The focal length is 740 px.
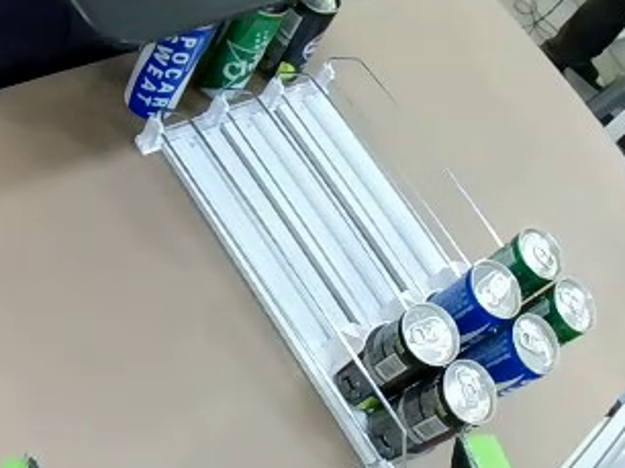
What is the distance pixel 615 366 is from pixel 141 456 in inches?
22.87

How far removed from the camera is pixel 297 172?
73.4 cm

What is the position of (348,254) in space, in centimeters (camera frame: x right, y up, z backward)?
(3.5, -1.9, -71.4)

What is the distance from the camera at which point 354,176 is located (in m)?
0.768

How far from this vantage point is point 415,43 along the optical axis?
952 mm

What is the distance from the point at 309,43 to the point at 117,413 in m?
0.422

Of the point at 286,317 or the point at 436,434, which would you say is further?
the point at 286,317

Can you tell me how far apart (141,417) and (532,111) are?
70.6 centimetres

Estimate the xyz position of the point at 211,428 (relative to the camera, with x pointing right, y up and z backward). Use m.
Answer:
(-0.078, -0.155, -0.573)

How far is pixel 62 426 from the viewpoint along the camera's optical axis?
51.7cm

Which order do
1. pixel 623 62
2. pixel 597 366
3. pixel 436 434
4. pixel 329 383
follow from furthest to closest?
pixel 623 62 → pixel 597 366 → pixel 329 383 → pixel 436 434

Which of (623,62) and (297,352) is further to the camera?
(623,62)

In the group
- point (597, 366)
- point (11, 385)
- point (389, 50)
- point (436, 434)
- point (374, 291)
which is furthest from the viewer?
point (389, 50)

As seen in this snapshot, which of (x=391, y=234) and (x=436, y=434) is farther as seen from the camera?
(x=391, y=234)

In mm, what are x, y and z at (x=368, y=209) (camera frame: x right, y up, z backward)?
(58, 25, -752)

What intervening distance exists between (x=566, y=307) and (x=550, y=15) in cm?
268.8

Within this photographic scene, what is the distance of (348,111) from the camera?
82.0cm

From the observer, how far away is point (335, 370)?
2.102ft

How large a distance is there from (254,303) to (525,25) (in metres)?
2.528

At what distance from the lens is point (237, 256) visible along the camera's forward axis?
25.69 inches

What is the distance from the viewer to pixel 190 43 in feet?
2.010

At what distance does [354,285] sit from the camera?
698 mm

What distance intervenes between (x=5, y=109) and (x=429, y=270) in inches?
17.45
